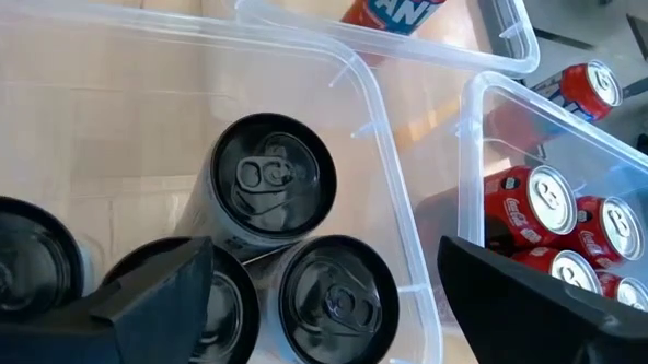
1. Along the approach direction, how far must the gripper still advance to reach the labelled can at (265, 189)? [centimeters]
I'd say 4.0 cm.
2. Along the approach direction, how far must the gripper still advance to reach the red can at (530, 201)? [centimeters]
I'd say 15.0 cm.
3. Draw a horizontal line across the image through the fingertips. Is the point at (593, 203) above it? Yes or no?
Yes.
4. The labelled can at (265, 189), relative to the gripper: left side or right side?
Left, no doubt.
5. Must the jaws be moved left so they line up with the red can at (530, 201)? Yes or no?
no
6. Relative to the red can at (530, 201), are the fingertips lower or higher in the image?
In the image, the fingertips appear lower than the red can at (530, 201).
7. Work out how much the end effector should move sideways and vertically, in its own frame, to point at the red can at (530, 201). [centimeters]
Go 16.3 cm to the right and 4.0 cm down.
